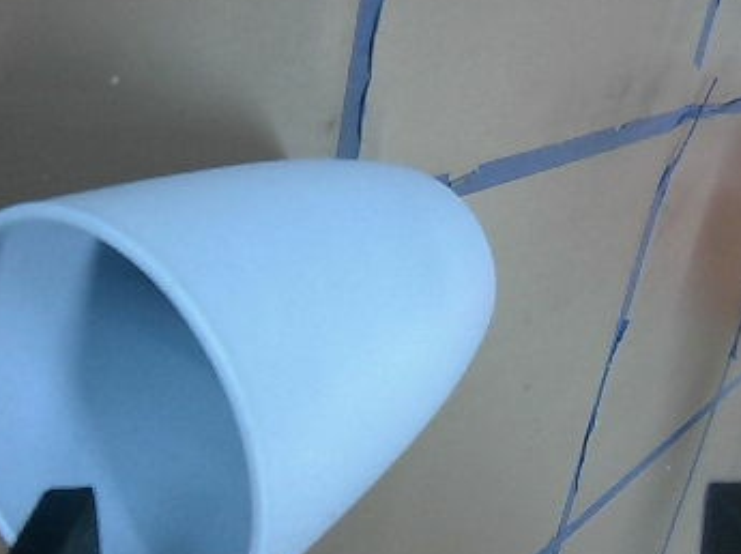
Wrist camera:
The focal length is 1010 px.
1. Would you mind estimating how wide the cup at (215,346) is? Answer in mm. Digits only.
103
